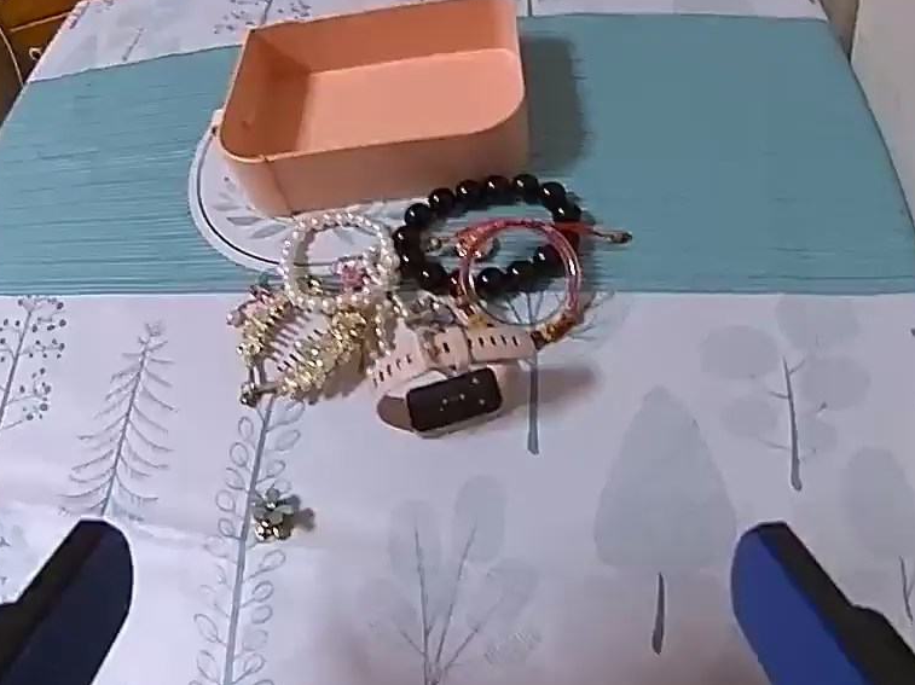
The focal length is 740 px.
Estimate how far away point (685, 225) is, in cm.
37.2
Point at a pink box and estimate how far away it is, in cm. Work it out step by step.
Pixel: (392, 102)
Edge pixels: (217, 129), (523, 83)
Size in the image = √((523 − 217)² + (129 − 83)²) = 309 px
Actual size ≈ 19.1 cm
Distance from the camera = focal length × actual size / size in the image = 740 × 19.1 / 309 = 45.7 cm
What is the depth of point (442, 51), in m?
0.472
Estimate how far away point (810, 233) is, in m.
0.355
